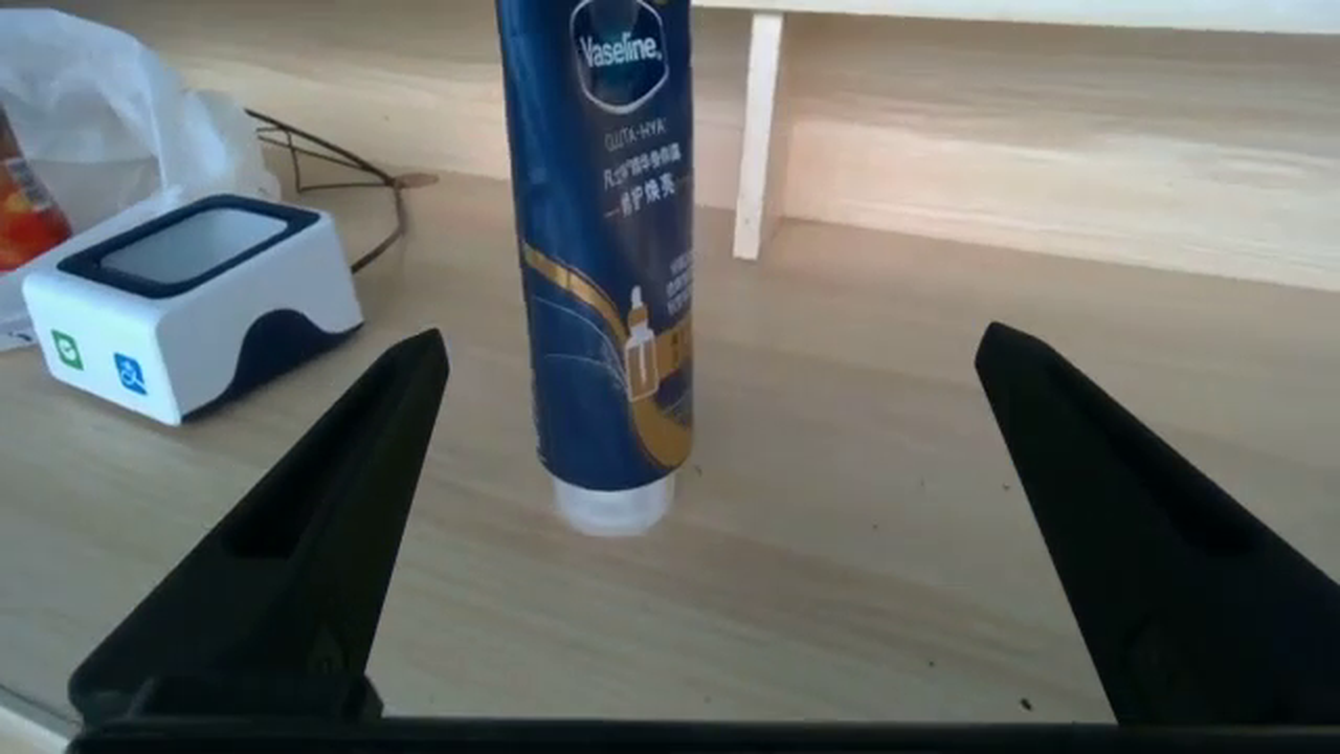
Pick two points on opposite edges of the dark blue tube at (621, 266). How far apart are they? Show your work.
Actual span ~ 5.2 cm
Edges: (521, 268), (691, 266)
Span in the image = sqrt((691 - 521)**2 + (268 - 266)**2) = 170 px
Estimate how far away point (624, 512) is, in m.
0.243
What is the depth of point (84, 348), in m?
0.305
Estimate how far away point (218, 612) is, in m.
0.068
